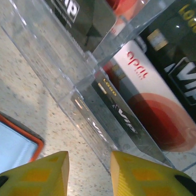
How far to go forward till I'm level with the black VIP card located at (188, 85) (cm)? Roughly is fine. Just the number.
2
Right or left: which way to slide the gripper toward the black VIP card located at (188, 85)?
right
